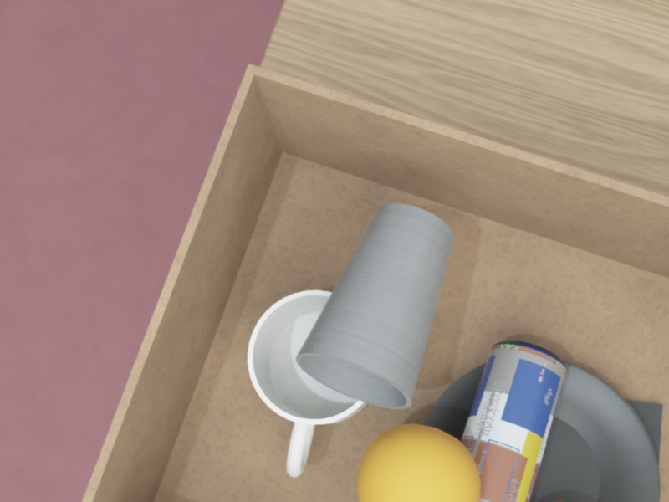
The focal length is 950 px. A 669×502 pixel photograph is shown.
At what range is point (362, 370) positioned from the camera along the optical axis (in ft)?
1.963

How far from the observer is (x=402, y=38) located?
0.749 metres

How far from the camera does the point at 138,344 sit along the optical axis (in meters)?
1.574

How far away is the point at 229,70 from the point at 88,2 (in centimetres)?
28.8

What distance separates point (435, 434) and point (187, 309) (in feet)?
0.568

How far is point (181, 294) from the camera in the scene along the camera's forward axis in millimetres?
572

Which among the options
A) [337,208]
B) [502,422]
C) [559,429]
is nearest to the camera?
[502,422]

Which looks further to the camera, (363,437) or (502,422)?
(363,437)

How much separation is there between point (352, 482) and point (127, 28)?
47.07 inches

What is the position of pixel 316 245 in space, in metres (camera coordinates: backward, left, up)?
(-0.720, 0.014, 0.004)

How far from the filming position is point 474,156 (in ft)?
1.896

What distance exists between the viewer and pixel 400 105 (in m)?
0.739

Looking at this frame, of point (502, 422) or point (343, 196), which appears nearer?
point (502, 422)

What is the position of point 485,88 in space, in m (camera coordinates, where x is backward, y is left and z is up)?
(-0.738, -0.117, 0.127)

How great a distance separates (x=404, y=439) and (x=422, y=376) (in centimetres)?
14.3

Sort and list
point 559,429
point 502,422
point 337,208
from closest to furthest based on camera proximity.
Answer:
point 502,422 → point 559,429 → point 337,208

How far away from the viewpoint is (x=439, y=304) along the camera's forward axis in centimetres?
70.7

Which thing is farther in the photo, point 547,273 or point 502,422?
point 547,273

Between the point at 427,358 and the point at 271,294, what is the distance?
126 mm

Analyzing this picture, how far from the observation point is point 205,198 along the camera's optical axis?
558mm

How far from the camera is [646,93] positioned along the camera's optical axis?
731mm

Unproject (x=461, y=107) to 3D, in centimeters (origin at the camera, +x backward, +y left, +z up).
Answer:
(-73.7, -9.8, 11.1)

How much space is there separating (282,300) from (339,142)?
0.119 meters
